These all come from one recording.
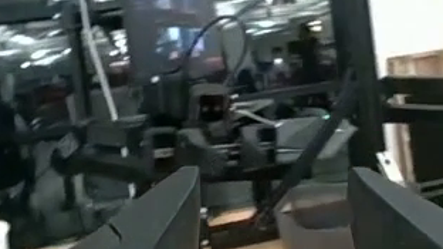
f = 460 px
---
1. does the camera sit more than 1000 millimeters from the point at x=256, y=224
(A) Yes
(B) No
(B)
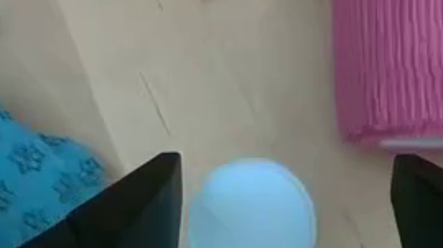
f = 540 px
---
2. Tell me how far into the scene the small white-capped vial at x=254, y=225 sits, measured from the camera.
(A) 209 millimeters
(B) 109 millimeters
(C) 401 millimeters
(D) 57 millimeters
(B)
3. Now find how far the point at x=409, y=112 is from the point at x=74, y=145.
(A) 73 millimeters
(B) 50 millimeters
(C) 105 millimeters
(C)
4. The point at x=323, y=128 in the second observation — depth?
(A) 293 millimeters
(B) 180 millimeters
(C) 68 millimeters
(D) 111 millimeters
(B)
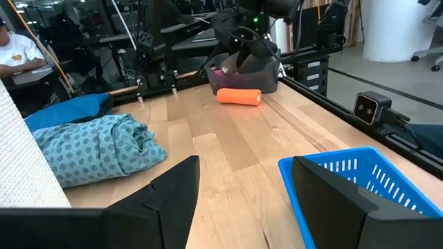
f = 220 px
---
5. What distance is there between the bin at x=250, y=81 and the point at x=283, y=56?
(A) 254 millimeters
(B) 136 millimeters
(A)
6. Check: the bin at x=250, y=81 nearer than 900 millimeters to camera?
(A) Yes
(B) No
(A)
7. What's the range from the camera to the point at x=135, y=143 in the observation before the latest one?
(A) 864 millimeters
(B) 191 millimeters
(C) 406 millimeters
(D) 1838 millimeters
(B)
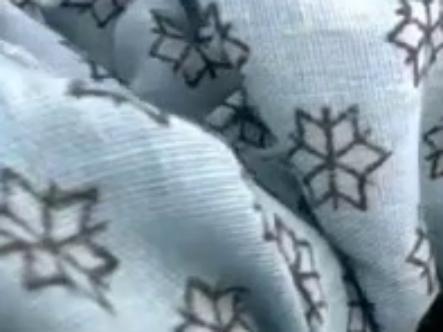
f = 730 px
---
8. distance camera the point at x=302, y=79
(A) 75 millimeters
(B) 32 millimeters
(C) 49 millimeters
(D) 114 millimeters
(A)
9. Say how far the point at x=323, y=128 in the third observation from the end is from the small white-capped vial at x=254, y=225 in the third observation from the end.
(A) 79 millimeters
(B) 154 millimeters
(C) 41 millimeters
(A)
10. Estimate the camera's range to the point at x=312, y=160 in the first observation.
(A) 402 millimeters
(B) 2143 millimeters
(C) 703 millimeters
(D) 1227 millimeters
(C)
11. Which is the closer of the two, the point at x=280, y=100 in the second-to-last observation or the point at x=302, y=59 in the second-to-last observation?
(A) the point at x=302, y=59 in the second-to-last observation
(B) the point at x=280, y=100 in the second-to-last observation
(B)
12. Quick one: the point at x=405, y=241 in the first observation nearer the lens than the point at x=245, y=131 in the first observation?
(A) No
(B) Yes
(B)
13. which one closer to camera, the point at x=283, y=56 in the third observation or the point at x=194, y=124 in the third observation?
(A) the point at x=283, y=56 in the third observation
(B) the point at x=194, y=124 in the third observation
(B)
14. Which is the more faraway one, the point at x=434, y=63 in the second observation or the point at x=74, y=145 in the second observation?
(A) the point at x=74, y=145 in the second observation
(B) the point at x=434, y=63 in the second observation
(A)
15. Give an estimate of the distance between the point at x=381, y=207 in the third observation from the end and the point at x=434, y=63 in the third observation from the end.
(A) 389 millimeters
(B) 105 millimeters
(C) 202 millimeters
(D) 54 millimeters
(D)
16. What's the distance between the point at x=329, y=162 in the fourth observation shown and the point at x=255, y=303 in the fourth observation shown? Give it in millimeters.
16 millimeters.
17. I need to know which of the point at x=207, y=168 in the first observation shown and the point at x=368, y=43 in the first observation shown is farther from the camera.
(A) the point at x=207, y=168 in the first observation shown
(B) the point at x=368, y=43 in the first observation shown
(B)
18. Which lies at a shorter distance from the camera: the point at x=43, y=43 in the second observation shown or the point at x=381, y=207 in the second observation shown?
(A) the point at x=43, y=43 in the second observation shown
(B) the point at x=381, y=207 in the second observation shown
(B)
